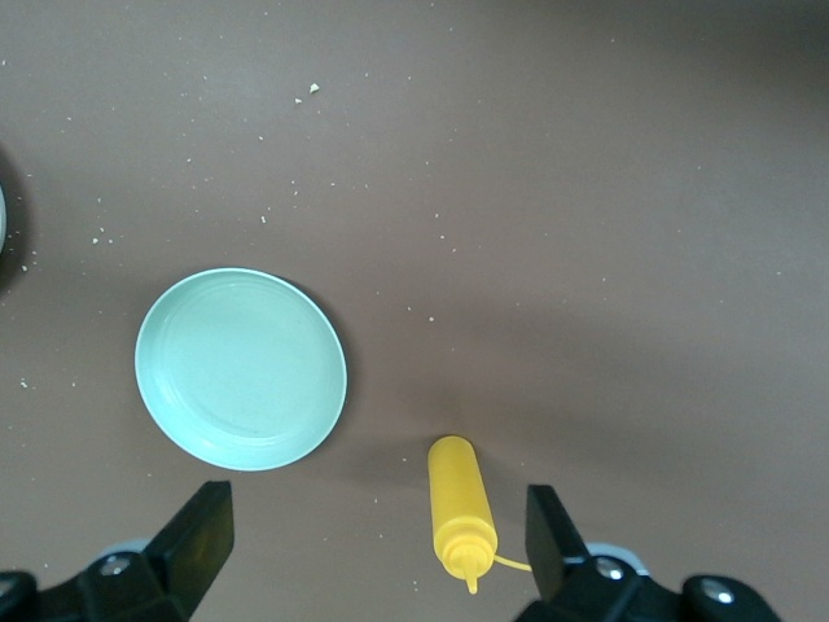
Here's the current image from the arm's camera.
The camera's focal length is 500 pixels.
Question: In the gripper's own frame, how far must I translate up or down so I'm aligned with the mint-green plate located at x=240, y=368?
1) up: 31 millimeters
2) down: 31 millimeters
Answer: 2

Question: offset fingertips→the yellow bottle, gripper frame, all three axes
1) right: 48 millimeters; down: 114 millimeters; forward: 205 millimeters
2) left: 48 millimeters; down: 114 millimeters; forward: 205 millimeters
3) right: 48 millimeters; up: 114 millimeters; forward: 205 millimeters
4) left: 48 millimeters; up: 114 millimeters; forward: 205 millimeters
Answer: 1

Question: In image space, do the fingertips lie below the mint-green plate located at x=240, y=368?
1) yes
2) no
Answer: 1

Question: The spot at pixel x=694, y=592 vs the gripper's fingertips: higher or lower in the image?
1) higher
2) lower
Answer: 2

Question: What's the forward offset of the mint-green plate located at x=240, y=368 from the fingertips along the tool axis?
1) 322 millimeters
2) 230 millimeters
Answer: 1

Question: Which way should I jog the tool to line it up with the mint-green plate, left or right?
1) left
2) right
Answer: 1

